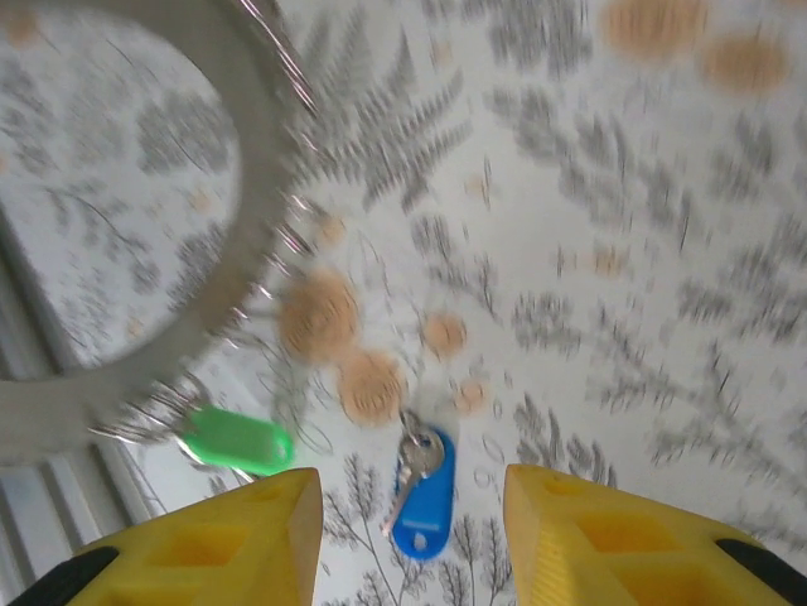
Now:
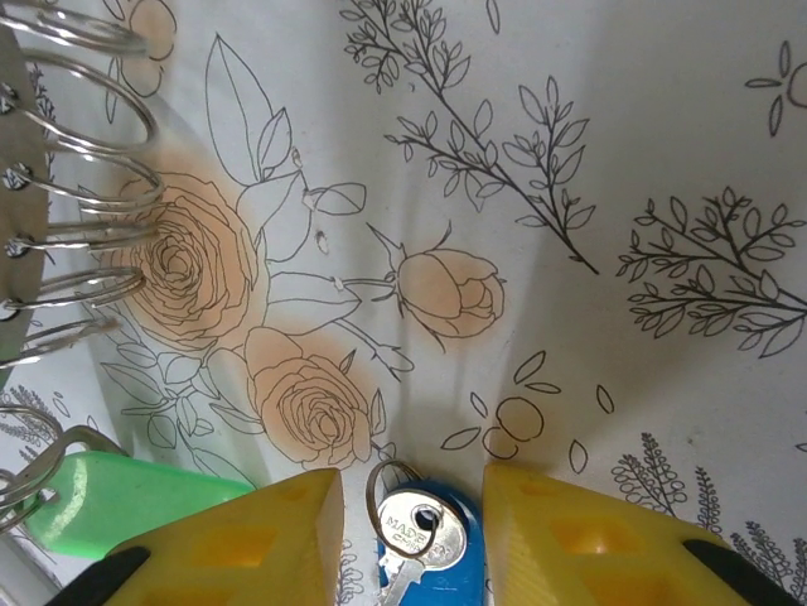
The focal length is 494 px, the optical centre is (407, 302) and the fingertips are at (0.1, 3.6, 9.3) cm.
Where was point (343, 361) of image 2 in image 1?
[391, 367]
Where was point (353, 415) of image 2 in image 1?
[392, 395]
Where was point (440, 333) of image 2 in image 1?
[438, 353]
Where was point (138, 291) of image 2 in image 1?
[293, 335]
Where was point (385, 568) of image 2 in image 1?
[398, 480]
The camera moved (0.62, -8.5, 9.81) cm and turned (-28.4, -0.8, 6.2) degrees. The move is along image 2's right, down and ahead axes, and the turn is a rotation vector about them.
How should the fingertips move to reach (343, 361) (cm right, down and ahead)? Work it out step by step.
In image 1: (391, 367)
Lens distortion: small
With the camera's turn undone = (391, 367) rotated by (28.4, 0.8, -6.2) degrees = (391, 115)
Shift in y = 115 - 361 = -246 px
Pixels from centre = 115 - 302 = -187 px
Depth = (focal length · move down - pixels from centre · move ahead) / shift = (494 · (-8.5) - (-187) · 9.81) / (-246) = (-4199 - (-1834.47)) / (-246) = -2364.53 / (-246) = 9.6 cm
Right of the camera = (x - centre x) · depth / focal length = (343 - 407) · 9.6 / 494 = -1.2 cm
Down from the camera = (y - centre y) · depth / focal length = (361 - 302) · 9.6 / 494 = 1.1 cm
From the fingertips = (right, down, depth) - fingertips = (-1.2, 1.1, 9.6) - (0.1, 3.6, 9.3) = (-1.3, -2.5, 0.3) cm
Would the fingertips close on that exact spot? no
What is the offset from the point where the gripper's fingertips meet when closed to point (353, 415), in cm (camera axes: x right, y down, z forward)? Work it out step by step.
In image 1: (392, 395)
Lens distortion: small
With the camera's turn undone = (392, 395) rotated by (28.4, 0.8, -6.2) degrees = (395, 145)
Shift in y = 145 - 415 = -270 px
Pixels from centre = 145 - 302 = -157 px
Depth = (focal length · move down - pixels from centre · move ahead) / shift = (494 · (-8.5) - (-157) · 9.81) / (-270) = (-4199 - (-1540.17)) / (-270) = -2658.83 / (-270) = 9.8 cm
Right of the camera = (x - centre x) · depth / focal length = (353 - 407) · 9.8 / 494 = -1.1 cm
Down from the camera = (y - centre y) · depth / focal length = (415 - 302) · 9.8 / 494 = 2.2 cm
From the fingertips = (right, down, depth) - fingertips = (-1.1, 2.2, 9.8) - (0.1, 3.6, 9.3) = (-1.2, -1.4, 0.5) cm
Would the fingertips close on that exact spot? maybe
